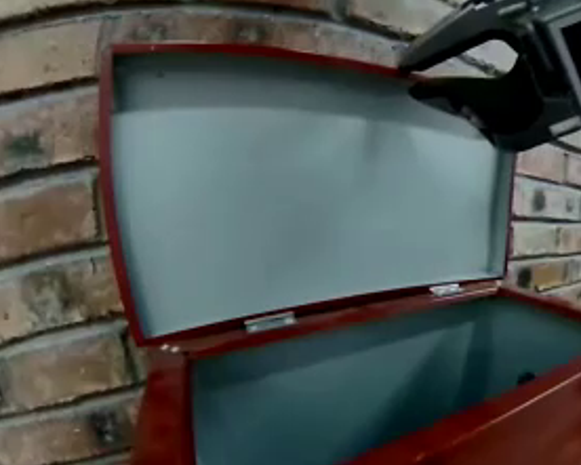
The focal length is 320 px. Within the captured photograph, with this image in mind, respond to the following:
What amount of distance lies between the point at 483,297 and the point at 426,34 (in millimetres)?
262

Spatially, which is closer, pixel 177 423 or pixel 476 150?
pixel 177 423

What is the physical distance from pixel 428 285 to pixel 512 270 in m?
0.19

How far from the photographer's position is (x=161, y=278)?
0.24 metres

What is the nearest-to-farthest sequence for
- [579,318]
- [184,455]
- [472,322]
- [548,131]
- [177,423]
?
[184,455]
[177,423]
[548,131]
[579,318]
[472,322]

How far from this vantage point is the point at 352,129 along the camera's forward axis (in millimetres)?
288

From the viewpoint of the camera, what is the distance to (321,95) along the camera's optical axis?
0.28 metres

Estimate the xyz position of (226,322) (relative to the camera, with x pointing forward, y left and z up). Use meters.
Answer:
(0.243, 0.049, -0.064)

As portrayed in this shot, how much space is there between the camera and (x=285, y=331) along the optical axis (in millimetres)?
230

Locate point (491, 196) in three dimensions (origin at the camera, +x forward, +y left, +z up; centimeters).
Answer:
(32.4, -22.2, 5.4)

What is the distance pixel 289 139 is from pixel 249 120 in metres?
0.03

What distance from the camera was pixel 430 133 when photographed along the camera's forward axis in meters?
0.31

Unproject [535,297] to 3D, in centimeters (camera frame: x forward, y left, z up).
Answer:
(23.5, -22.7, -5.2)

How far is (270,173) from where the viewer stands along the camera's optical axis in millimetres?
271

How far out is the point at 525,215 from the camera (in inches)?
14.12

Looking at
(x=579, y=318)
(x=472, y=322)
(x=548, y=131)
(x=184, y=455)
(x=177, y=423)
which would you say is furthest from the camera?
(x=472, y=322)

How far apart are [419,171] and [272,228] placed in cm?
15.2

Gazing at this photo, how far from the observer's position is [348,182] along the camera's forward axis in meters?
0.28

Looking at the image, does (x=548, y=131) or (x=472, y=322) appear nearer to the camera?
(x=548, y=131)

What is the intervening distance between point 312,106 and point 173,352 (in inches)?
8.47

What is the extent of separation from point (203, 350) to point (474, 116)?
24.3 centimetres

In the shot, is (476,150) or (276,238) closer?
(276,238)

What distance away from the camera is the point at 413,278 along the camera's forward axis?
294 mm
